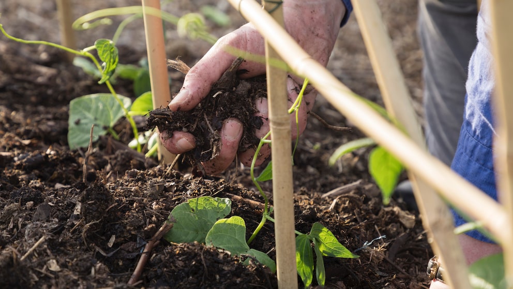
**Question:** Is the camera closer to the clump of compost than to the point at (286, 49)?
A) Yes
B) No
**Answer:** B

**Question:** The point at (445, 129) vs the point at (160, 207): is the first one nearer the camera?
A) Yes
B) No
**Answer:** B

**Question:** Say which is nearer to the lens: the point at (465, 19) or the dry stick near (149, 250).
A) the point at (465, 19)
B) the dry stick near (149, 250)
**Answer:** B

